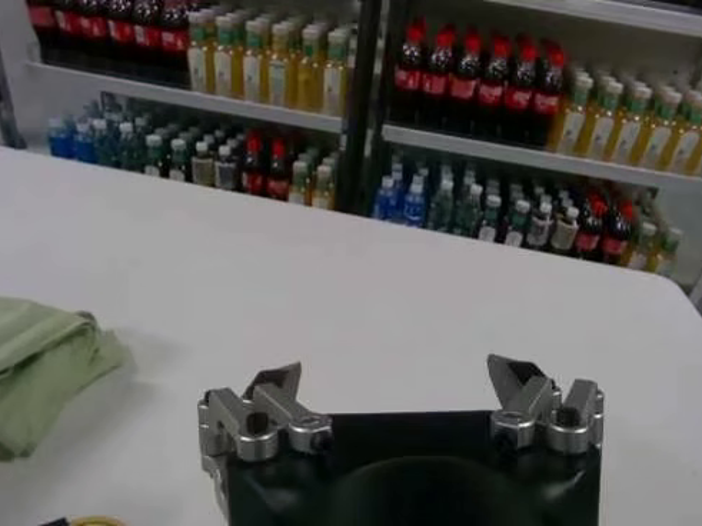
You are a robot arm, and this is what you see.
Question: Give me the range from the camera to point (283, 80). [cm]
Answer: approx. 125 cm

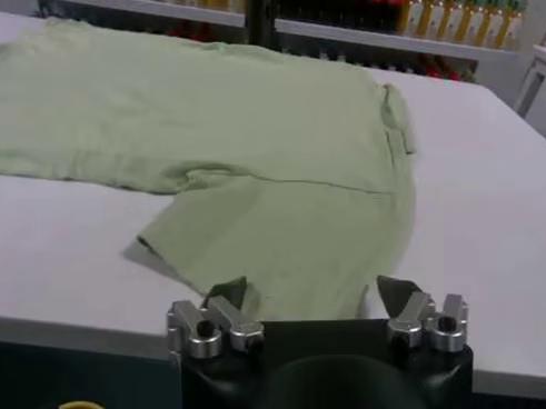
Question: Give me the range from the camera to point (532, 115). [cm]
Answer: approx. 204 cm

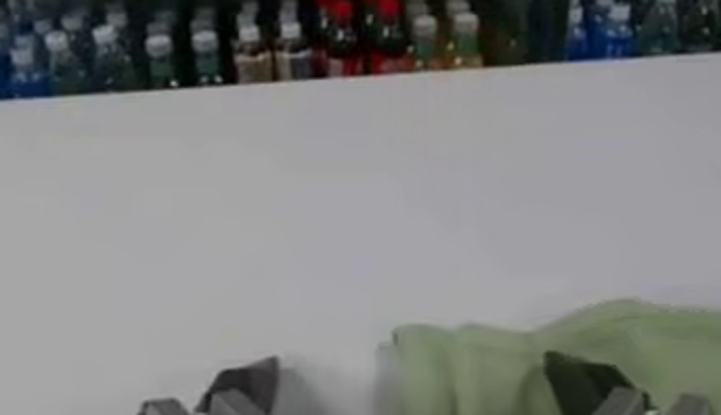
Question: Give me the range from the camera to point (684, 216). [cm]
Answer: approx. 30 cm

